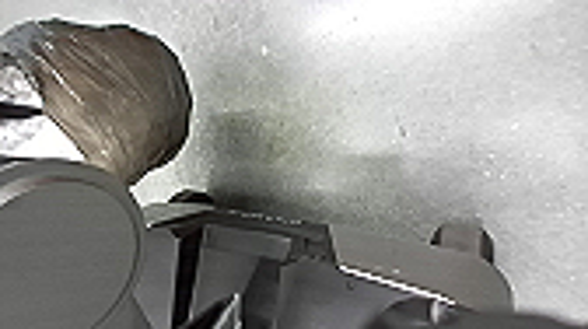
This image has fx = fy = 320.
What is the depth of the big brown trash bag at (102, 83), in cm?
49.2
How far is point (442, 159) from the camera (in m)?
0.537
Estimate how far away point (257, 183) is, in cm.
73.1
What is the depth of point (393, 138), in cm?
57.6
